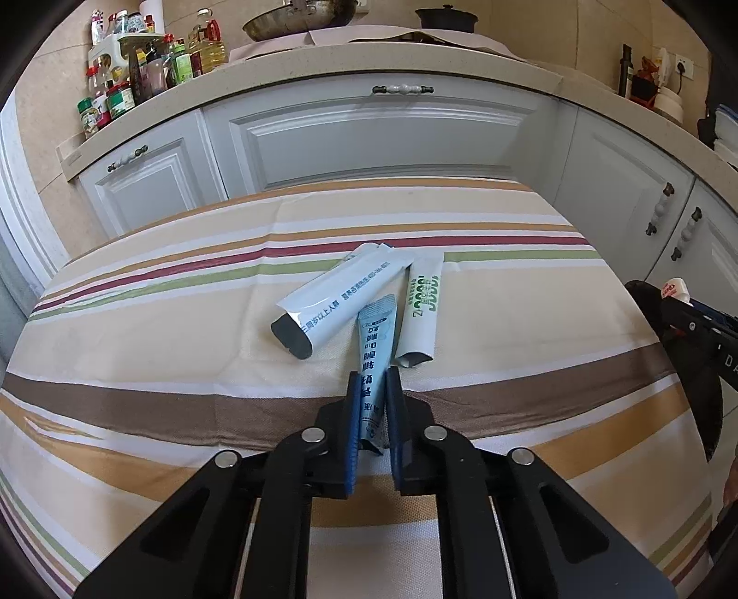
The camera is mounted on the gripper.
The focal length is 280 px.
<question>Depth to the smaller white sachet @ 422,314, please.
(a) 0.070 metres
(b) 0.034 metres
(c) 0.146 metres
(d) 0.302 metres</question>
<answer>(c) 0.146 metres</answer>
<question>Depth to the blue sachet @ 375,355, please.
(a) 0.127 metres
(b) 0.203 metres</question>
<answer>(a) 0.127 metres</answer>
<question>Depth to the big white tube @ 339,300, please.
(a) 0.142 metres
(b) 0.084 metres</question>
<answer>(a) 0.142 metres</answer>
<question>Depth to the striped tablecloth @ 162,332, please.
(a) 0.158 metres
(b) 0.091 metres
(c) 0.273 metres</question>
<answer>(a) 0.158 metres</answer>
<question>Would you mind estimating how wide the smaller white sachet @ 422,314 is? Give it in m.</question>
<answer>0.017 metres.</answer>
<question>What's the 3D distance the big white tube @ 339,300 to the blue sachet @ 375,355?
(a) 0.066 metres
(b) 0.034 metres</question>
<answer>(b) 0.034 metres</answer>
